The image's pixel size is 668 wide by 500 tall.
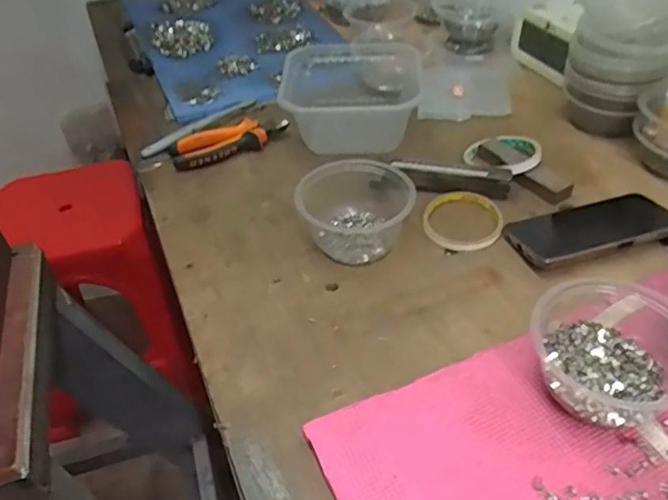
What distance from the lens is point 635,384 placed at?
1.417 ft

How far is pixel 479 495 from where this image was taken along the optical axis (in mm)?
395

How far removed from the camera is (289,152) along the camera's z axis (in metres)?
0.710

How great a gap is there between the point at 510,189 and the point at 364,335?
0.806 ft

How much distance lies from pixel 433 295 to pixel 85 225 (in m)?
0.861

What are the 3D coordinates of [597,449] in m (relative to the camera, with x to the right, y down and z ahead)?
(0.187, 0.142, 0.413)

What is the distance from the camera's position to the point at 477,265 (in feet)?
1.867

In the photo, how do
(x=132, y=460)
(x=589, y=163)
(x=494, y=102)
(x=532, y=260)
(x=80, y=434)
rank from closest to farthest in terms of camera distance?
(x=532, y=260), (x=589, y=163), (x=494, y=102), (x=132, y=460), (x=80, y=434)

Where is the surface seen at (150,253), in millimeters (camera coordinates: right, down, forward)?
(-316, 6, 1005)

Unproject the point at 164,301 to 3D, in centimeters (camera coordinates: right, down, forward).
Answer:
(-30.9, 9.3, 106.0)

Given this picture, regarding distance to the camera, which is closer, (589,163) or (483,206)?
(483,206)

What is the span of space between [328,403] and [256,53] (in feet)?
1.886

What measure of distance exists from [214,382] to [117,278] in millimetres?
618

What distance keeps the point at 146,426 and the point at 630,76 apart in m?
0.873

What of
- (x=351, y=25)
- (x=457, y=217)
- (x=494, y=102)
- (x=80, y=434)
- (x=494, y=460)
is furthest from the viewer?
(x=80, y=434)

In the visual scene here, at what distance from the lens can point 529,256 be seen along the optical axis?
1.804 feet

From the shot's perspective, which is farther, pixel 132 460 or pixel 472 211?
pixel 132 460

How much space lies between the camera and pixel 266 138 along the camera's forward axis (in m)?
0.724

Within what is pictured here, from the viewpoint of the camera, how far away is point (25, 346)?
0.564 m

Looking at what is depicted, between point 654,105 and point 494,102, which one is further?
point 494,102

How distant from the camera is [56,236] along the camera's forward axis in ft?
3.893

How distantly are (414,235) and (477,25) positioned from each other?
1.446 ft

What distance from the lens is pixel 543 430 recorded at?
42.7 centimetres
